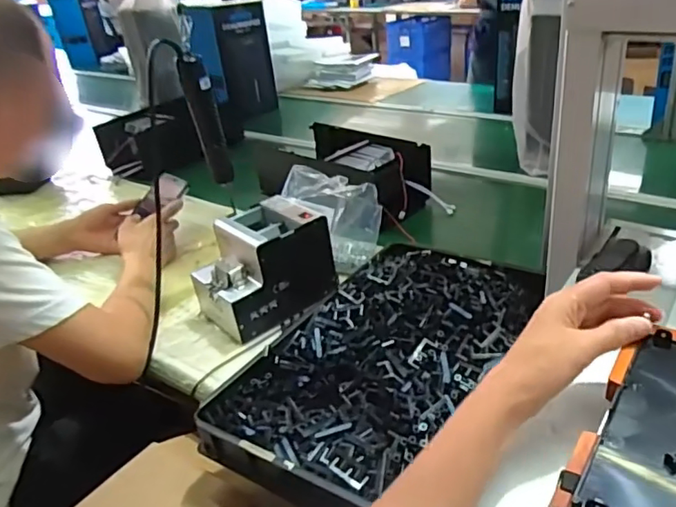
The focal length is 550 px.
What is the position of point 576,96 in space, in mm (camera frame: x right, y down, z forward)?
(244, -160, 540)

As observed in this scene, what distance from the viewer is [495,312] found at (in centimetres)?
72.2

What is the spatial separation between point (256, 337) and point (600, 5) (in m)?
0.63

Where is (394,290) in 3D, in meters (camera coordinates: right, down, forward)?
(0.083, 0.051, 0.774)

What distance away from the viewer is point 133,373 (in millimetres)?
849

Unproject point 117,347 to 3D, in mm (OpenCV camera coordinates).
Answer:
(-302, 131, 821)

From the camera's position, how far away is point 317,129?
1371 mm

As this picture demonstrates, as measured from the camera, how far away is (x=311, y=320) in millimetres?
780

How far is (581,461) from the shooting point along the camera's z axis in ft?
1.08

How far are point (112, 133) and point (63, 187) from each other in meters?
0.24

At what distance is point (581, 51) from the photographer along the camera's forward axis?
0.51m

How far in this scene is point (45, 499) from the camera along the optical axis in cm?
82.9

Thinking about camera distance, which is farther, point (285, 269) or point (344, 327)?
point (285, 269)

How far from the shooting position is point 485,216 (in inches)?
70.57

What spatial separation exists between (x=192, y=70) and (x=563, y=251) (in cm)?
58.2

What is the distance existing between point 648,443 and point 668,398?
4.4 centimetres

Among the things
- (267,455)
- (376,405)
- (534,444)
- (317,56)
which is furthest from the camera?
(317,56)

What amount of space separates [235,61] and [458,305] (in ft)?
4.89

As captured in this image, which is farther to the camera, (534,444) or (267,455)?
(267,455)

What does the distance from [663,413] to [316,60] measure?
2.21 metres

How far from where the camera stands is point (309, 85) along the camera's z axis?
2258mm

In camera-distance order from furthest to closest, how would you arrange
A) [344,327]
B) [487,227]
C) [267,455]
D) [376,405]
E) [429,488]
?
[487,227] → [344,327] → [376,405] → [267,455] → [429,488]

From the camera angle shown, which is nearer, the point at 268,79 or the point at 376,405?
the point at 376,405
